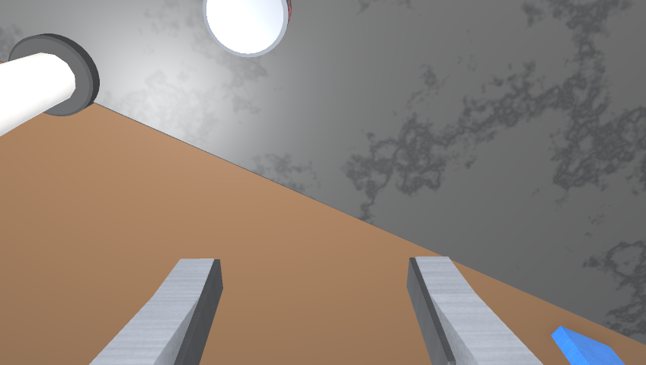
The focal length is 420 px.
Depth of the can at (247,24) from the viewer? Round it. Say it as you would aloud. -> thirty-six centimetres
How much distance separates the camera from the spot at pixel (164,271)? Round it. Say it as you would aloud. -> one hundred forty-eight centimetres
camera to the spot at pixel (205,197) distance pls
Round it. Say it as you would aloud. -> one hundred thirty-six centimetres
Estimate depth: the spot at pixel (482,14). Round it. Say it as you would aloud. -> forty-seven centimetres
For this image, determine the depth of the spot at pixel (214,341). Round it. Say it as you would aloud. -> one hundred sixty-three centimetres
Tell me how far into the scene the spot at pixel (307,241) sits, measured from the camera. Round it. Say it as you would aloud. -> one hundred forty-five centimetres
